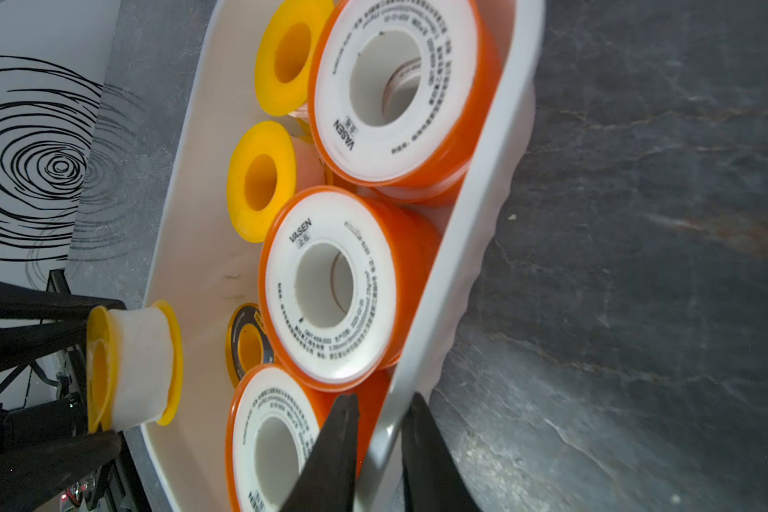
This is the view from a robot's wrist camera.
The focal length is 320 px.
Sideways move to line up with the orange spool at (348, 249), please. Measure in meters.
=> 0.012m to the left
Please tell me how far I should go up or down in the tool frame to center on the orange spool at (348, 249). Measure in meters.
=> 0.031m up
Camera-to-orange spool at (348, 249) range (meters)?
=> 0.115m
